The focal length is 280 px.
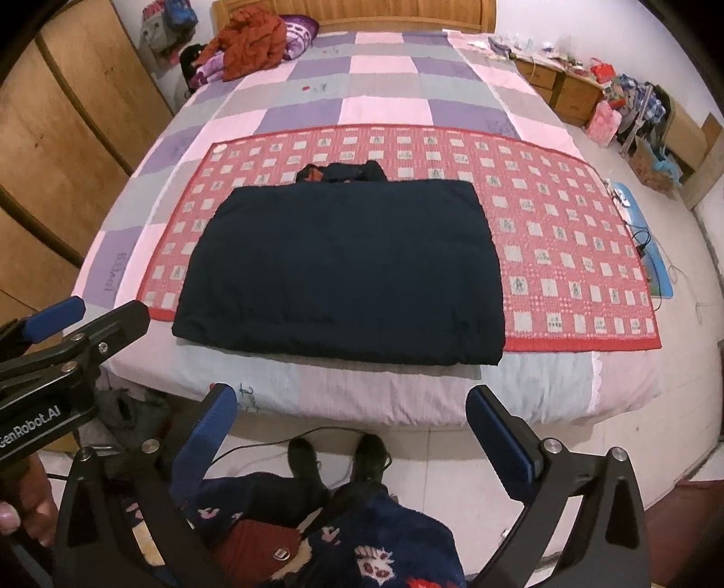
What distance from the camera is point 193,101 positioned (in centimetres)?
107.0

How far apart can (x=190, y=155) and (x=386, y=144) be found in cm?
74.0

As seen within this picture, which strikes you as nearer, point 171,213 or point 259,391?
point 259,391

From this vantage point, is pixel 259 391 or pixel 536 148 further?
pixel 536 148

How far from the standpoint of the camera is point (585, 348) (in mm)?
454

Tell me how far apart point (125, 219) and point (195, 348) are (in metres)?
0.708

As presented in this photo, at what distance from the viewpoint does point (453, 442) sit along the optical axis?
0.782 meters

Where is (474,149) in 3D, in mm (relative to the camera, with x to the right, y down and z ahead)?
(349, -464, 679)

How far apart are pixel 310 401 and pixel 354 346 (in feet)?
0.395

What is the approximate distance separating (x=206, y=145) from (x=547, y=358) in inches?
49.36

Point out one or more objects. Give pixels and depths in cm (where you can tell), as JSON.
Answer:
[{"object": "orange jacket", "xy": [253, 38]}, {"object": "mat", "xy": [565, 253], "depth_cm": 53.5}, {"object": "cable", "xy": [271, 441]}]

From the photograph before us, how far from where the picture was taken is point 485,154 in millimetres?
667

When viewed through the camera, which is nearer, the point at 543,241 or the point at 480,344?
the point at 480,344

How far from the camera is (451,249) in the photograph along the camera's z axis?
0.459 m

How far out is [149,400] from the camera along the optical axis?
60.1 cm

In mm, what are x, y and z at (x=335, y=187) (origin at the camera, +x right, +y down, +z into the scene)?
(-45, -243, 534)

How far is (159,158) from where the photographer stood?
0.862 metres

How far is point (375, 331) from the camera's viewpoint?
0.425 metres
